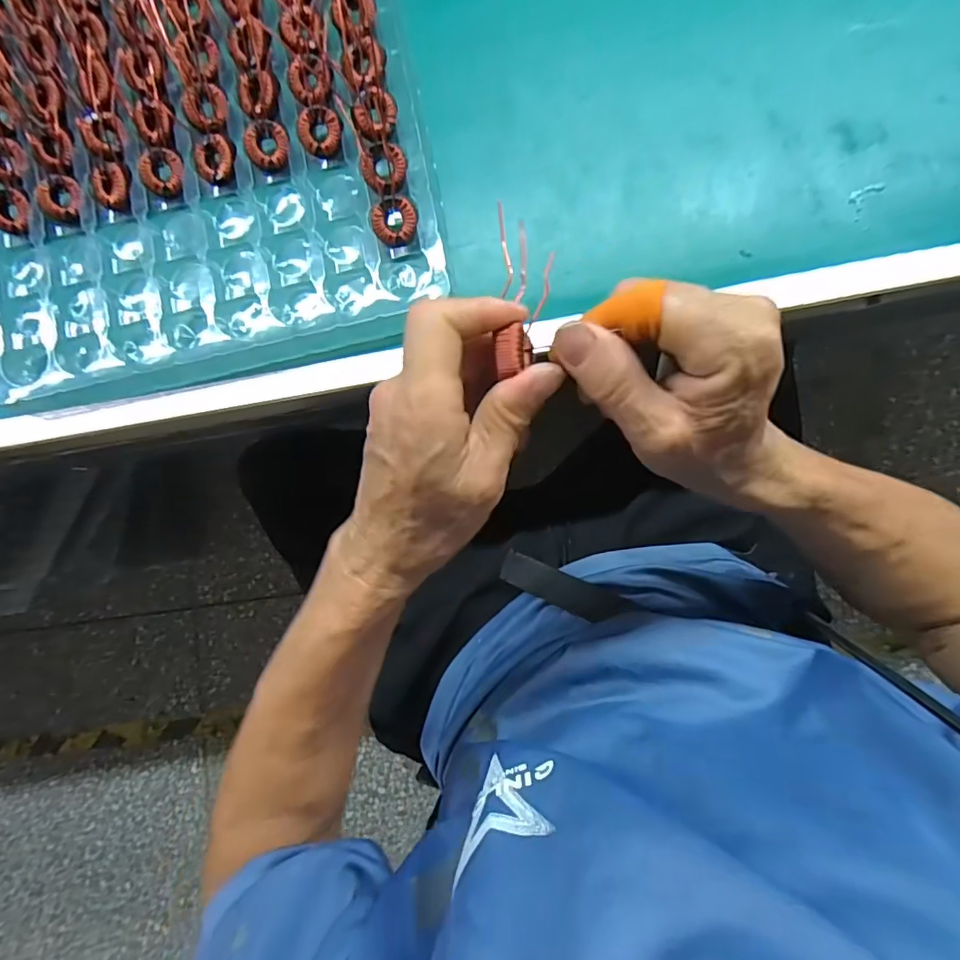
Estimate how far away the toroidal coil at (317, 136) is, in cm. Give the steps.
Endpoints: (319, 106), (320, 159)
True span ≈ 3.3 cm
Apparent span = √((320 − 319)² + (159 − 106)²) = 53 px
Focal length ≈ 530 px
Depth = focal length × true span ÷ apparent span = 530 × 3.3 ÷ 53 = 33.0 cm
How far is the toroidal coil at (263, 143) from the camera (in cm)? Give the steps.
Endpoints: (268, 119), (268, 173)
True span ≈ 3.3 cm
Apparent span = 173 − 119 = 54 px
Depth = focal length × true span ÷ apparent span = 530 × 3.3 ÷ 54 = 32.4 cm
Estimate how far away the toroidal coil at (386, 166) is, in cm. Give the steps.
Endpoints: (383, 143), (383, 195)
True span ≈ 3.1 cm
Apparent span = 195 − 143 = 52 px
Depth = focal length × true span ÷ apparent span = 530 × 3.1 ÷ 52 = 31.6 cm
